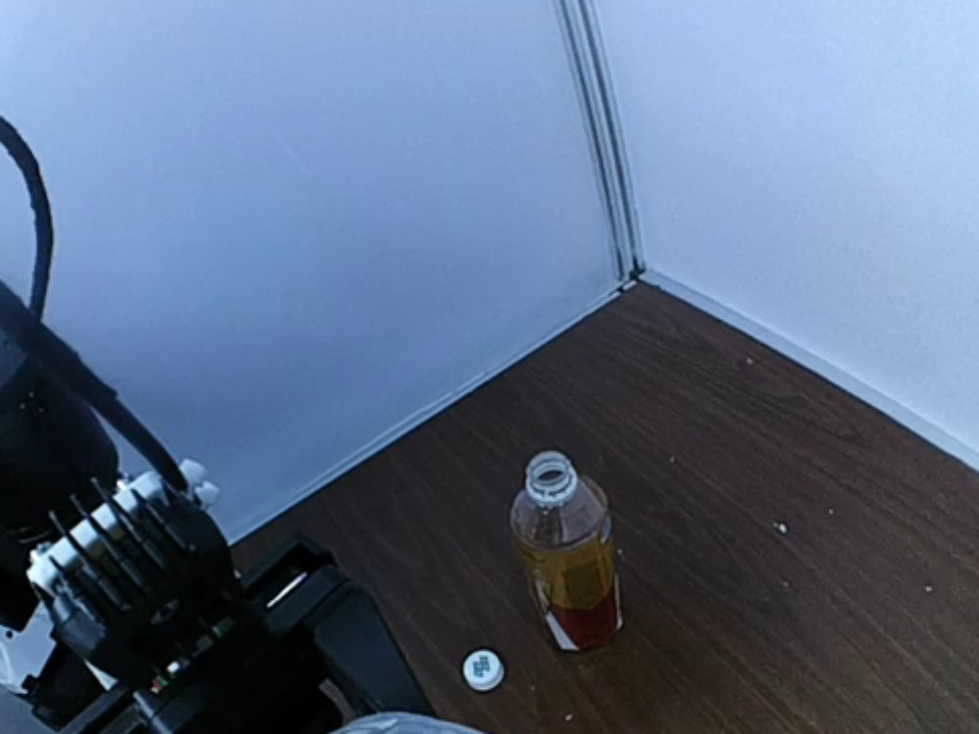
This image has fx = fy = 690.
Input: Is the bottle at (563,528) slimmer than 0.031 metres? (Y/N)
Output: N
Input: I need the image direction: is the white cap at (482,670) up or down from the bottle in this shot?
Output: Down
